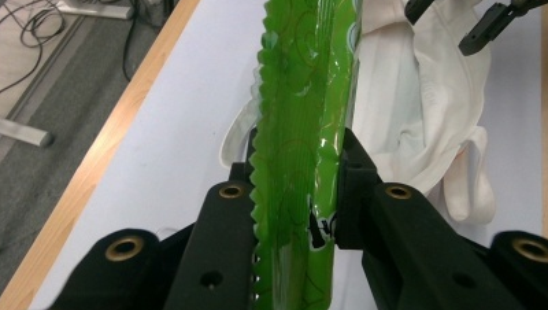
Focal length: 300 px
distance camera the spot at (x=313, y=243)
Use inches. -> Close to 3.4 in.
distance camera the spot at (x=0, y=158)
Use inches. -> Close to 50.7 in.
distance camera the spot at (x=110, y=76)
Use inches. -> Close to 55.0 in.
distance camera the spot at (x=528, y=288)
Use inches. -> Close to 2.1 in.
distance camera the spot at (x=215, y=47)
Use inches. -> Close to 18.3 in.
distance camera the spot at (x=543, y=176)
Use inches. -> Close to 12.2 in.
